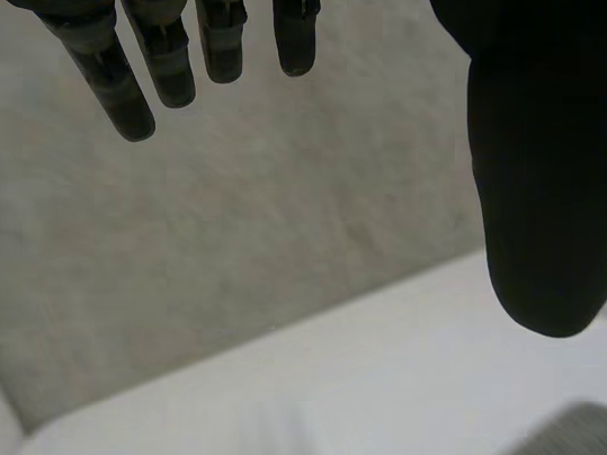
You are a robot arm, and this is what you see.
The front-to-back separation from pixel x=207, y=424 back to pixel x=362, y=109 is 6.8in.
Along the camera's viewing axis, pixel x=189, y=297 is 27.2in out.
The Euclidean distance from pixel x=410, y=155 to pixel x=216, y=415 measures 19.3in.
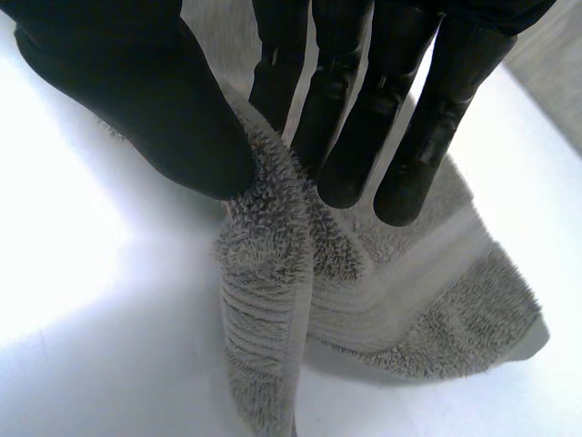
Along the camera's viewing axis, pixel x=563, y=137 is 21.8in out.
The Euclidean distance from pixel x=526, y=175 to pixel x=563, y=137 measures 6.4in.
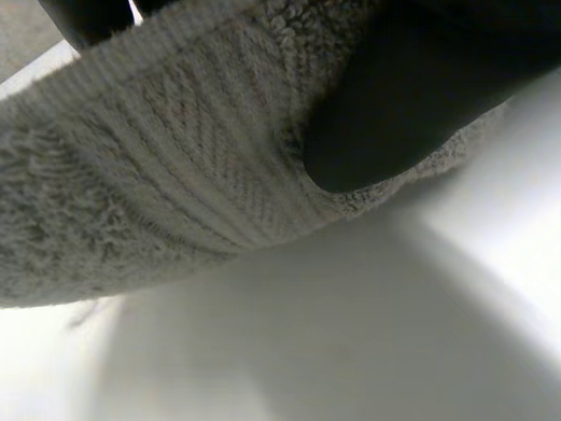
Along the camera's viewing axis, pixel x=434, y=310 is 5.3in out.
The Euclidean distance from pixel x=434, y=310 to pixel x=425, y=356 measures 0.6in.
